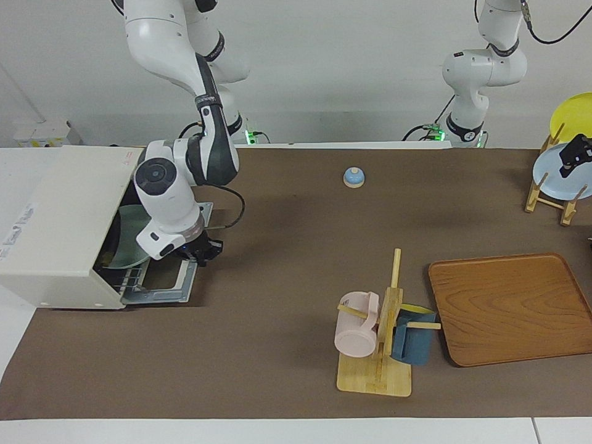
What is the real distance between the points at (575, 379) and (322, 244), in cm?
66.5
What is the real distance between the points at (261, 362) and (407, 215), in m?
0.554
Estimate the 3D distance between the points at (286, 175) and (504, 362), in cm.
77.7
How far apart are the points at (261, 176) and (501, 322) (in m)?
0.782
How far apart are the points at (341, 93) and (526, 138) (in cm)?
105.1
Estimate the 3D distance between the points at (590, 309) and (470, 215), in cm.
37.0
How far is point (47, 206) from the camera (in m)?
0.827
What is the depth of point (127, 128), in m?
1.916
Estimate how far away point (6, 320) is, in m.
0.887
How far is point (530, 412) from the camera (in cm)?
79.2
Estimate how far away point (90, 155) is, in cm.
92.4
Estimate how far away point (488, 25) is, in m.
1.025
